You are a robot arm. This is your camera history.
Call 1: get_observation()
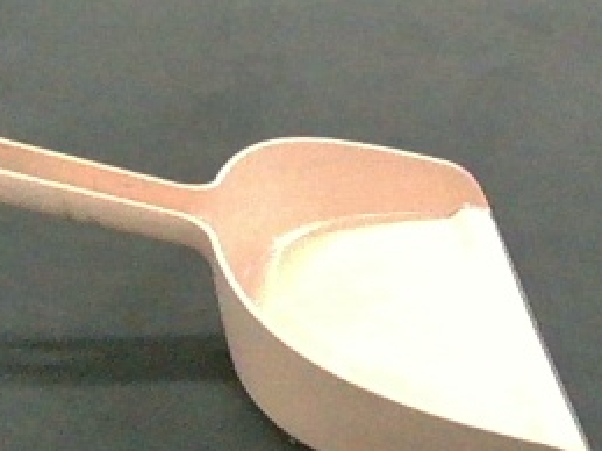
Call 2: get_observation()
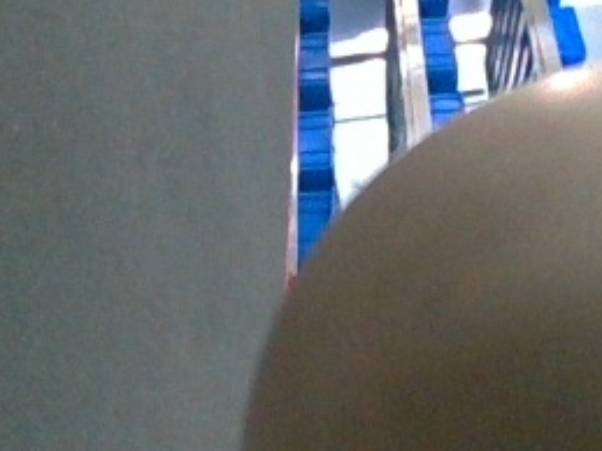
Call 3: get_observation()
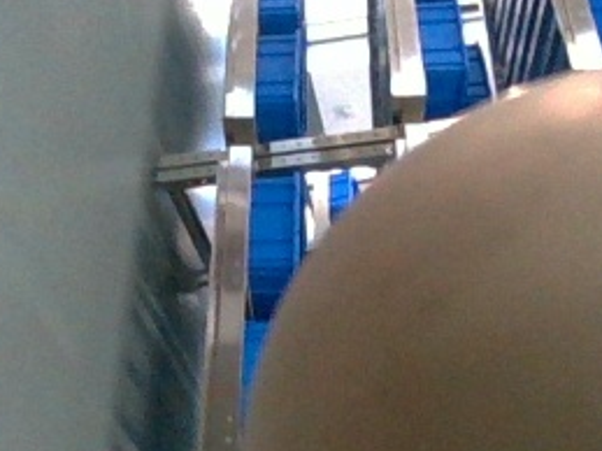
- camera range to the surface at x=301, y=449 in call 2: 7.0 centimetres
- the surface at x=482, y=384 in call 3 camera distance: 7.2 centimetres
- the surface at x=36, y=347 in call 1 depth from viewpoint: 42.9 centimetres
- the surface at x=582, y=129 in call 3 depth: 8.3 centimetres
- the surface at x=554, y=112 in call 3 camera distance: 8.6 centimetres
